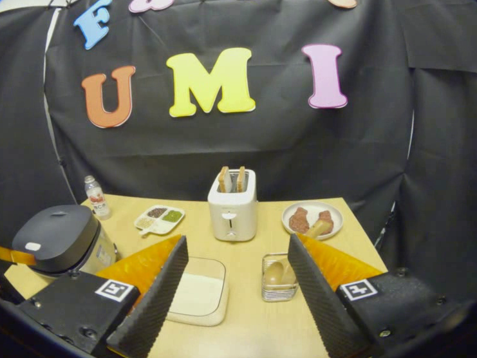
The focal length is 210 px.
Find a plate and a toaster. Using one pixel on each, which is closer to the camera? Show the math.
Plate: at (314, 206), depth ~ 67.6 cm
Toaster: at (233, 206), depth ~ 52.2 cm
Compare the depths: 52.2 < 67.6
Answer: toaster
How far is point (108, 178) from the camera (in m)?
0.926
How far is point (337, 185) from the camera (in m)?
0.864
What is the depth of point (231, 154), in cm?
86.3
